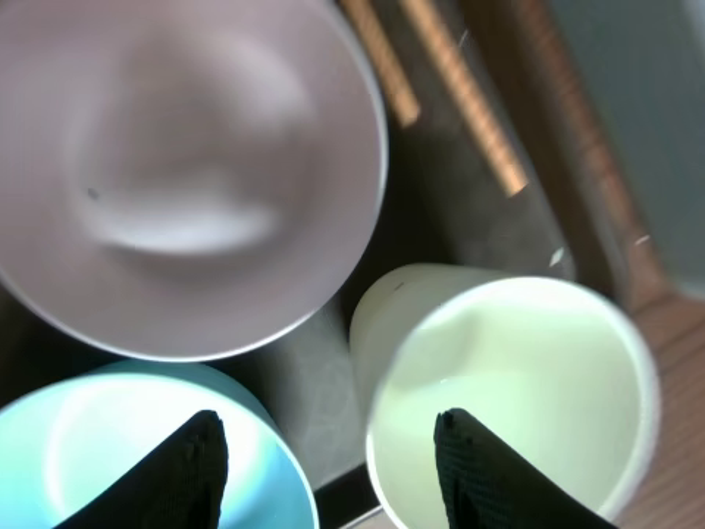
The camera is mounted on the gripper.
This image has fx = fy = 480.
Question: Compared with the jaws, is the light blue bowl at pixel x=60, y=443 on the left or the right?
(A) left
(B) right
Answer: (A)

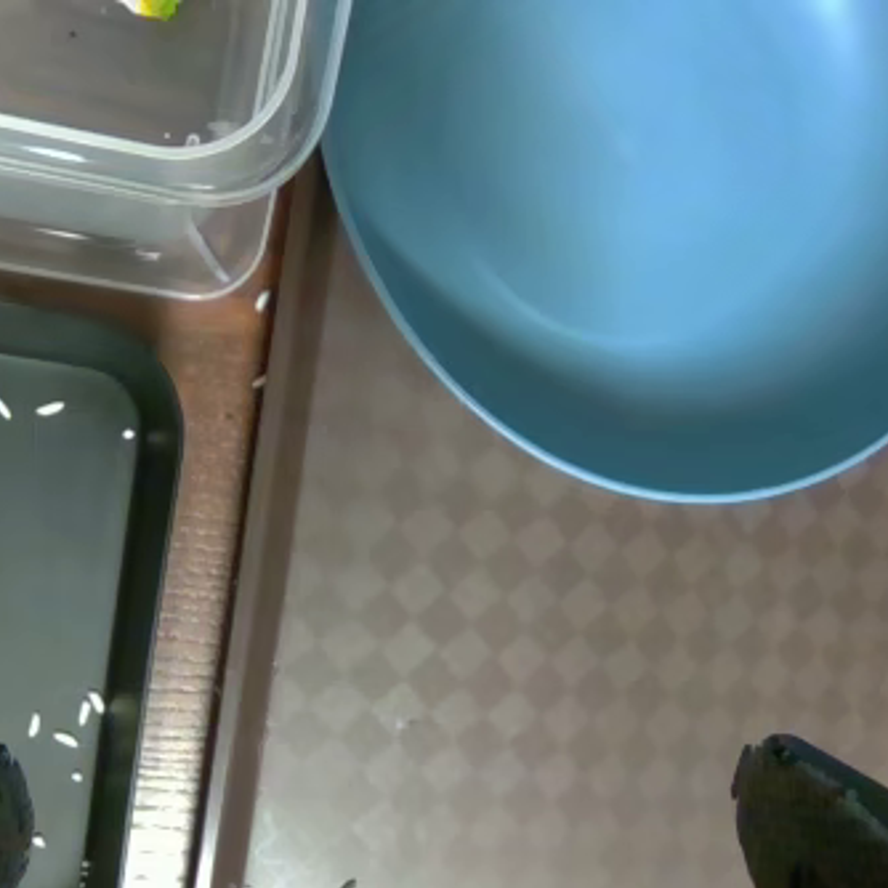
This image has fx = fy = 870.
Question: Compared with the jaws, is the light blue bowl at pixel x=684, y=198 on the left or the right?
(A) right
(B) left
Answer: (A)

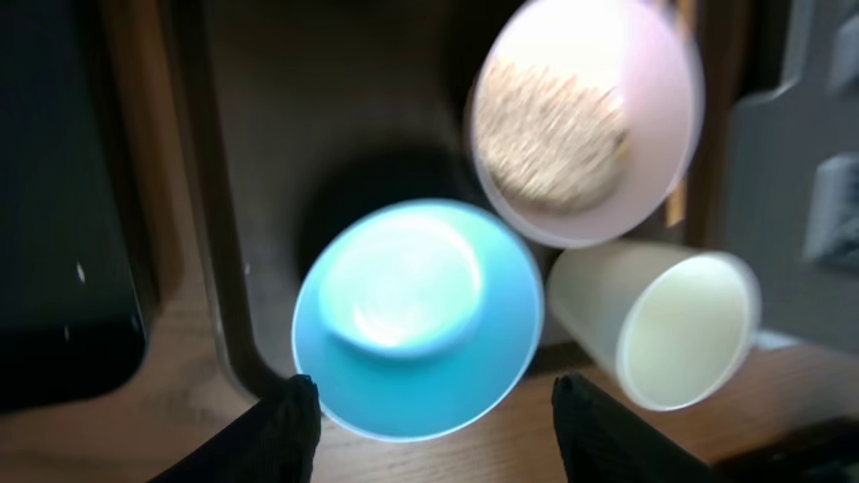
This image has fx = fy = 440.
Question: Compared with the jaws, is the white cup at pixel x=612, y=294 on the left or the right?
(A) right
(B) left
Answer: (A)

